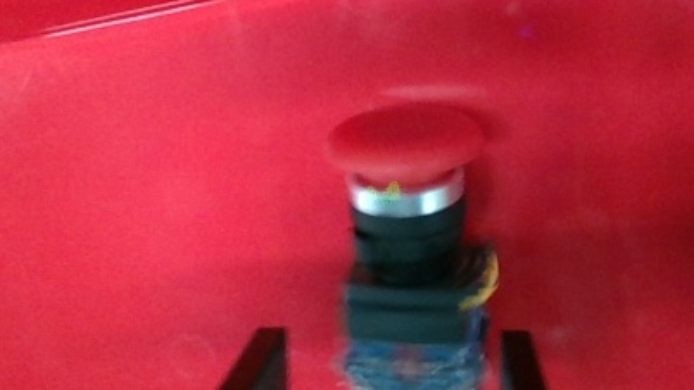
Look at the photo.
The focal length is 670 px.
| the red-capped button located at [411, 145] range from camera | 17 centimetres. |
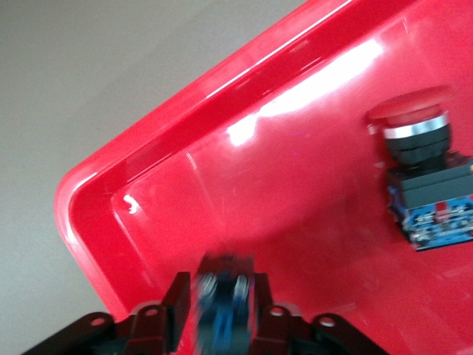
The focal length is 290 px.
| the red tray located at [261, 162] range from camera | 18 centimetres. |
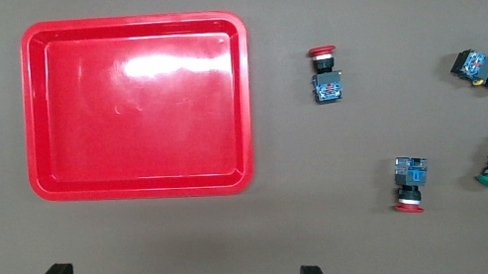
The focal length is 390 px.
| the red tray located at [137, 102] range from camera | 58 centimetres. |
